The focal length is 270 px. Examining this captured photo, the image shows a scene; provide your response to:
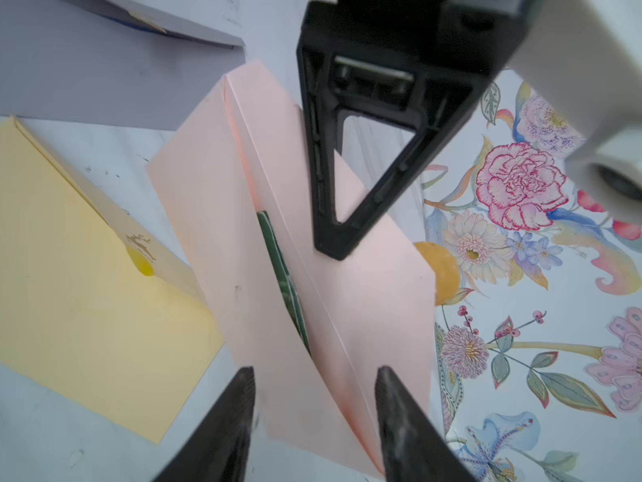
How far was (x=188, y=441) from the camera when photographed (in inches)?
2.61

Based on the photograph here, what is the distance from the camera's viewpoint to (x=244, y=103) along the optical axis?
12.0cm

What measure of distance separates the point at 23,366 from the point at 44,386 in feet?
0.058

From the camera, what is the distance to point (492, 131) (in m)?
0.531

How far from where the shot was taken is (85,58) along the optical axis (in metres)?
0.206

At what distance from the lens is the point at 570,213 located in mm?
447

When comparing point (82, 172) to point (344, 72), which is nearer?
point (344, 72)

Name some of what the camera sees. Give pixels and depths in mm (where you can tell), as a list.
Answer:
- dark green patterned sheet (285, 275): 133 mm
- round orange seal (441, 270)

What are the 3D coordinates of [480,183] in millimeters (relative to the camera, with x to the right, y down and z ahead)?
(319, -108, 543)

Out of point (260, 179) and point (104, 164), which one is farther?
point (104, 164)

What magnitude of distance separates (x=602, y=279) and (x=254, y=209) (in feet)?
1.787

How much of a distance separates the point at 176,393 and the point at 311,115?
236 mm

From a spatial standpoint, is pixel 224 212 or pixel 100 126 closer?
pixel 224 212

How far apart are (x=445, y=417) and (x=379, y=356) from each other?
567 mm

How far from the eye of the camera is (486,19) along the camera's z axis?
2.34 inches

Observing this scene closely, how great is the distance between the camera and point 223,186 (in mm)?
137

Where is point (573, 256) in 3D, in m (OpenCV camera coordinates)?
(0.404, 0.022, 0.444)

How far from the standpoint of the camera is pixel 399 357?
0.410 ft
